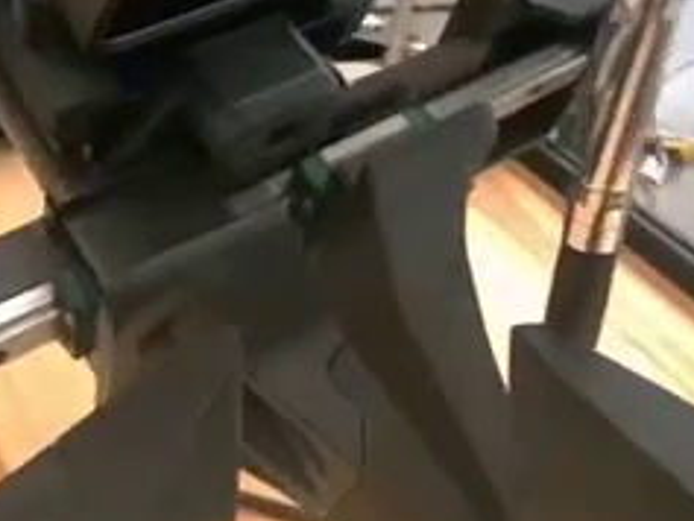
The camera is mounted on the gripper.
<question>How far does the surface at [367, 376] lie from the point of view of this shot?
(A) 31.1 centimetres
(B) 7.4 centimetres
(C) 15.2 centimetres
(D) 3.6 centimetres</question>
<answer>(C)</answer>
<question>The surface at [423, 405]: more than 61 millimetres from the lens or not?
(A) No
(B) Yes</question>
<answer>(B)</answer>
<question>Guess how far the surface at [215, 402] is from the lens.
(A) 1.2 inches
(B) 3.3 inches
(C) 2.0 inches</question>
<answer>(B)</answer>
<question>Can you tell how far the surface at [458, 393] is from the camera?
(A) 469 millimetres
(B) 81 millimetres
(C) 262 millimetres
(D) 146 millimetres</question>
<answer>(D)</answer>
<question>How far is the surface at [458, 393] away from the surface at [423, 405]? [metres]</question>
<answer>0.006 metres</answer>
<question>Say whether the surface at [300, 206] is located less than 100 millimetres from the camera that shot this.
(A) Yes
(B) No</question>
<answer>(B)</answer>
